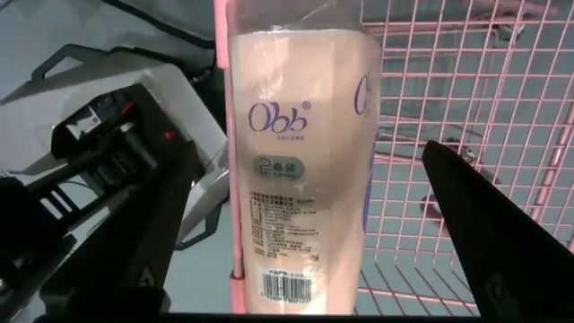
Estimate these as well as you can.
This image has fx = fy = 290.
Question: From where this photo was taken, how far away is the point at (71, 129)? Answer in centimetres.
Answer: 75.0

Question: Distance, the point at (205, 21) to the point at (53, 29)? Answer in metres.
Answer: 0.433

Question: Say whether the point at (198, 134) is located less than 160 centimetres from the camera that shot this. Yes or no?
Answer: yes

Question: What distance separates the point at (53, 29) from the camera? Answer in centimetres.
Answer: 80.3

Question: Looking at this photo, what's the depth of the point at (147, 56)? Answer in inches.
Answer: 25.4

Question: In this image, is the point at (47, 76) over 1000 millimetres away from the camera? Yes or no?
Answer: no

